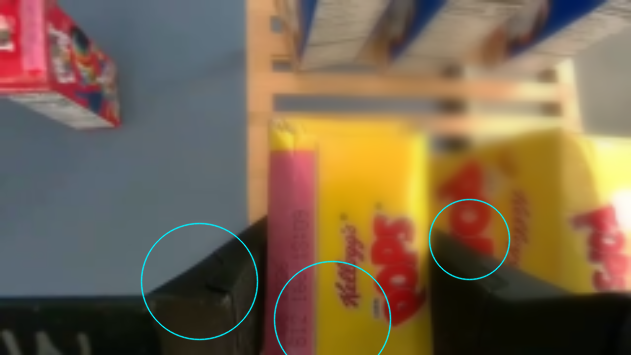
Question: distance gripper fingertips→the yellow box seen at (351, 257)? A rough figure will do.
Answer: 3 centimeters

